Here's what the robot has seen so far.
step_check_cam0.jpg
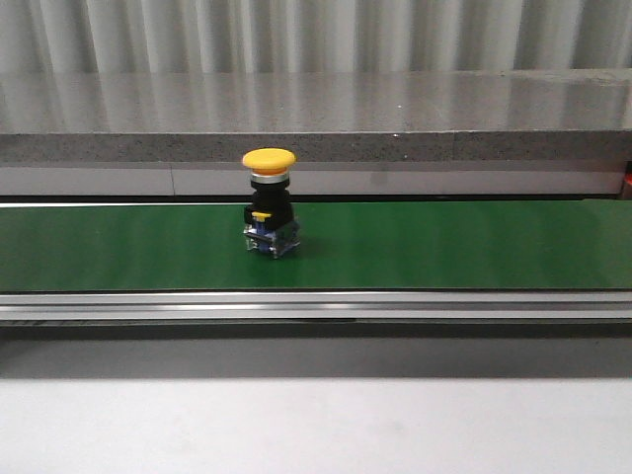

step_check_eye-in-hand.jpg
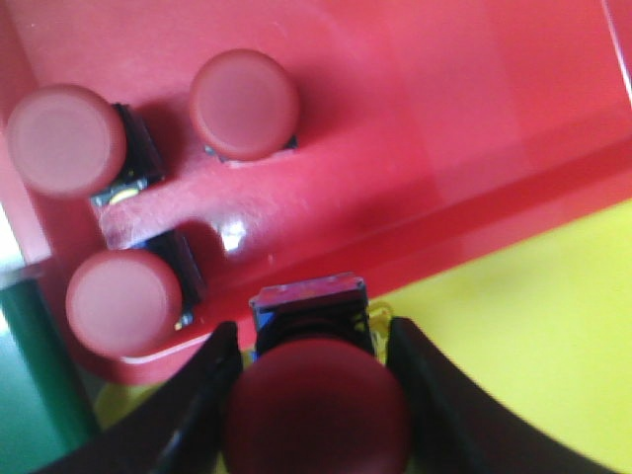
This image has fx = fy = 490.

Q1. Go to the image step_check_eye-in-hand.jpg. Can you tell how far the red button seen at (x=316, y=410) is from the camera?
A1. It's 8.5 cm away.

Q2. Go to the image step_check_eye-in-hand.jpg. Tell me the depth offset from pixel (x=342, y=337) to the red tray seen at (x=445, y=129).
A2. The gap is 15.4 cm.

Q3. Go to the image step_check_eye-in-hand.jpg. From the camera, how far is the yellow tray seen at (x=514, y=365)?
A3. Approximately 27.0 cm.

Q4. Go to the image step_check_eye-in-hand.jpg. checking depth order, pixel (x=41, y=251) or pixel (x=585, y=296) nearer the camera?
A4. Pixel (x=41, y=251) sits closer.

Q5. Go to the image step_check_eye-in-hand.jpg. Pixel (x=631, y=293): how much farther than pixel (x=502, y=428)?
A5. Roughly 20.3 cm farther from the camera.

